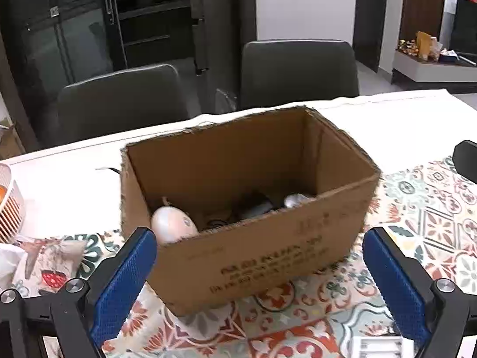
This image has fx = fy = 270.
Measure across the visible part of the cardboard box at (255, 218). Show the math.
Real size ≈ 19.3 cm
Endpoints: (229, 122), (273, 286)
Size in pixels = √((273 - 229)² + (286 - 122)²) = 170 px
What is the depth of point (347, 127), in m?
0.569
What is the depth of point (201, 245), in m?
0.190
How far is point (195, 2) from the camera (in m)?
1.322
